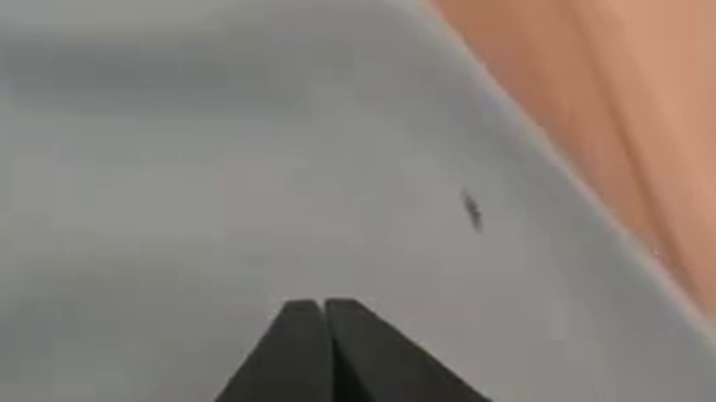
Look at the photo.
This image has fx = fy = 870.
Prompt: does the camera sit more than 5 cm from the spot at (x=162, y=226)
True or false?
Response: True

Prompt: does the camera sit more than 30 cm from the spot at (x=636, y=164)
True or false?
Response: False

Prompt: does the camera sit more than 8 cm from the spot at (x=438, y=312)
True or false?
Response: True

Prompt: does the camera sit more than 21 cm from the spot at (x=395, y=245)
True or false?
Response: False

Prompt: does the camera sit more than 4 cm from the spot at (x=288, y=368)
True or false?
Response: True

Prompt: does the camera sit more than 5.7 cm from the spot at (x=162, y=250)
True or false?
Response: True

